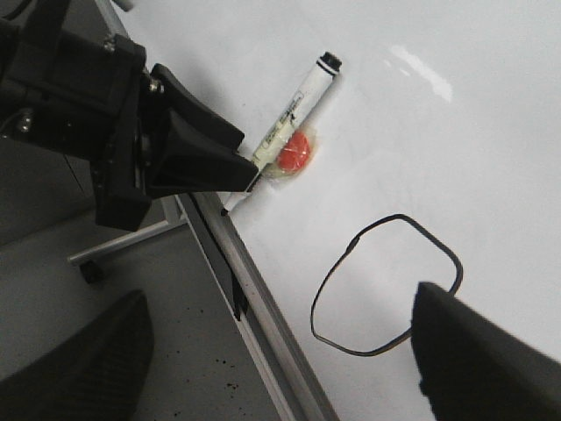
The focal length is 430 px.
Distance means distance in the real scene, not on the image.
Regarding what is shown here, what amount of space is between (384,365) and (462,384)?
0.586 feet

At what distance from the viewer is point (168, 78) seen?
263 mm

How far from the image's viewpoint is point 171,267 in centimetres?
125.9

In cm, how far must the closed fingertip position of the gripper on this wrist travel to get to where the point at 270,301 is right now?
19.4

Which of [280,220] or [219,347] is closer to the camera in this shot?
[280,220]

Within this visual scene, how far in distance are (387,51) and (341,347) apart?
18.2 centimetres

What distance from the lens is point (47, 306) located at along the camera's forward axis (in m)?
1.177

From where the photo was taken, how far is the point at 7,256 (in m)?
1.253

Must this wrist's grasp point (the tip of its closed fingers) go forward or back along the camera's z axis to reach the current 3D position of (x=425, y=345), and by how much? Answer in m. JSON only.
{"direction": "back", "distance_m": 0.021}

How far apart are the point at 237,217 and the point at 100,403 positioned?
0.263m

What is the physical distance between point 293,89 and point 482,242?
163 mm

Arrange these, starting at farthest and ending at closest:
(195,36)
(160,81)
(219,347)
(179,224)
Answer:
1. (179,224)
2. (219,347)
3. (195,36)
4. (160,81)

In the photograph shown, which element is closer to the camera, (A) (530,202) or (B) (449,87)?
(A) (530,202)

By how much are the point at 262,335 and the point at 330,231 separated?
9.4 centimetres

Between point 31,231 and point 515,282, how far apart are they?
137.4 centimetres

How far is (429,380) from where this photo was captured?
0.312 feet

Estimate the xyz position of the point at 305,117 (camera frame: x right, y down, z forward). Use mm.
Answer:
(14, -54, 279)

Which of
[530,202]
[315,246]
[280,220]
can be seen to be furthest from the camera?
[280,220]

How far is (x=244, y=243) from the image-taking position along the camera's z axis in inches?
12.99

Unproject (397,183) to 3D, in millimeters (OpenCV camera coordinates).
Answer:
(65, -10, 248)

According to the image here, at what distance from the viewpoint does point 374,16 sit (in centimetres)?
26.5

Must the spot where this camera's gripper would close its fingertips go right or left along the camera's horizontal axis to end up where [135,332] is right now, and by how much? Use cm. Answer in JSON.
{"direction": "left", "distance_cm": 3.2}

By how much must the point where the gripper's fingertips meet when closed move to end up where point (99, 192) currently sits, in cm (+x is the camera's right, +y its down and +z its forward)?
(-8.8, -3.6, 8.8)

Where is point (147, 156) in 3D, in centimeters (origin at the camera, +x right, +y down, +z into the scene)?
(-7.5, -2.5, 23.8)

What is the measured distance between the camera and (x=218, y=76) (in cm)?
36.2

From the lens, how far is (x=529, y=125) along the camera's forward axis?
205 mm

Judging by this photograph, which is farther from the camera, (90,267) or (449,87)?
(90,267)
